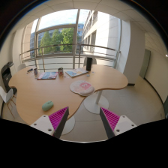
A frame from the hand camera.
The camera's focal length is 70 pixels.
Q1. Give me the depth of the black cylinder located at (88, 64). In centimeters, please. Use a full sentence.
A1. The camera sees the black cylinder located at (88, 64) at a depth of 94.9 centimeters.

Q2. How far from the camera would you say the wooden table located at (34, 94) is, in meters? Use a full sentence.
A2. Measured from the camera, the wooden table located at (34, 94) is 0.488 meters away.

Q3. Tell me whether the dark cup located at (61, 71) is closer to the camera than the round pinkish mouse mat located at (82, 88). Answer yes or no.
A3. no

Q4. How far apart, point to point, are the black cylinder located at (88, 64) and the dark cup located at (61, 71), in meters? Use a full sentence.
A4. In the real scene, the black cylinder located at (88, 64) and the dark cup located at (61, 71) are separated by 0.420 meters, point to point.

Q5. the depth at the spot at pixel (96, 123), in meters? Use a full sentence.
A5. The camera is separated from the spot at pixel (96, 123) by 1.026 meters.

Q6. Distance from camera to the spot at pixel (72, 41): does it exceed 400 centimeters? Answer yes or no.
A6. no

